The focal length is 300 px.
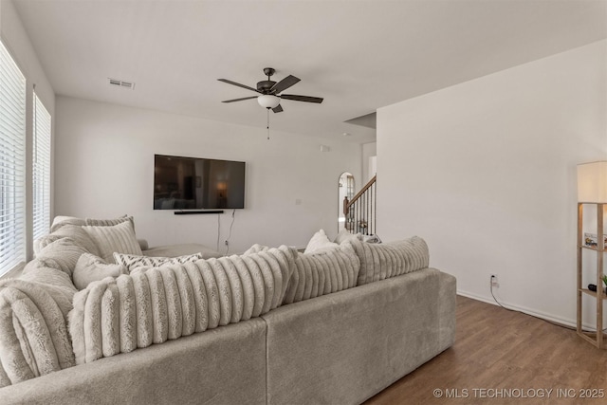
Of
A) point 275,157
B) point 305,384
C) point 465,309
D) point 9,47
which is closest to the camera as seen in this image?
point 305,384

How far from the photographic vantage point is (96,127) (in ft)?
14.4

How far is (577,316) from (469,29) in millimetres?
2570

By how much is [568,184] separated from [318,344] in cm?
290

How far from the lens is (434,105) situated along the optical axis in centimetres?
387

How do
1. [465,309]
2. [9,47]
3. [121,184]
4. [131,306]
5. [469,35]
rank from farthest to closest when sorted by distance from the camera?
[121,184], [465,309], [469,35], [9,47], [131,306]

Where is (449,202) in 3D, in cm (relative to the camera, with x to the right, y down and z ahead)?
(181, 0, 373)

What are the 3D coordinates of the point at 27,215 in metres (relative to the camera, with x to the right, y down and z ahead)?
(-2.30, 0.11, 2.50)

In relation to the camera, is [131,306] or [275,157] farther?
[275,157]

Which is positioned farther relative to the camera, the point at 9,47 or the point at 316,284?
the point at 9,47

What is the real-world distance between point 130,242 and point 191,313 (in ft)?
7.20

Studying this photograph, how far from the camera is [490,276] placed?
334cm

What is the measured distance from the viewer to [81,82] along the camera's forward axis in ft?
11.9

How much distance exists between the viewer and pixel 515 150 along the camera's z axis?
316 centimetres

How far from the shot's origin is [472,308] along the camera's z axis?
3.17m

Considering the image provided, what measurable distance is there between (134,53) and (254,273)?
2.79m

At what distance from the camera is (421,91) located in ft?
12.6

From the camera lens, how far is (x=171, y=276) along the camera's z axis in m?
1.10

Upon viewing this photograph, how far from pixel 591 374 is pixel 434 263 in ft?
6.22

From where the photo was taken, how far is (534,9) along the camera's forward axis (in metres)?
2.17

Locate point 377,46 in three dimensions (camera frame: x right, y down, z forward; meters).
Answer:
(0.66, -1.41, 2.71)

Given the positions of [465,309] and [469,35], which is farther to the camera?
[465,309]

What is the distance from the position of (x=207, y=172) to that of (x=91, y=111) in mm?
1825
